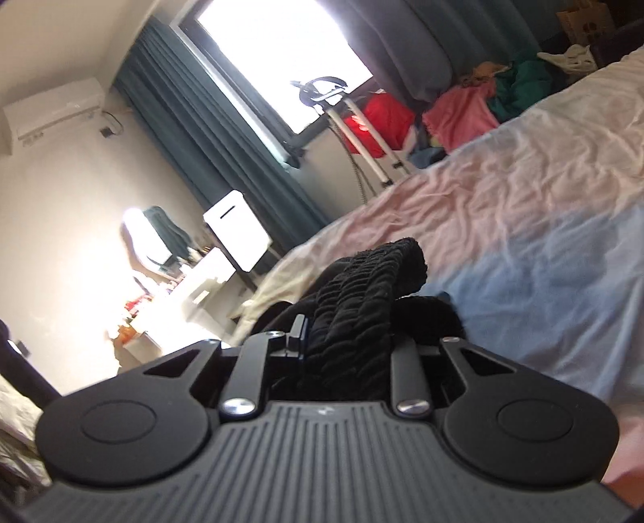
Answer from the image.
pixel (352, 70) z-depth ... 1468 millimeters.
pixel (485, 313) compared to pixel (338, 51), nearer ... Pixel (485, 313).
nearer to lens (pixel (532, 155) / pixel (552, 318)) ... Pixel (552, 318).
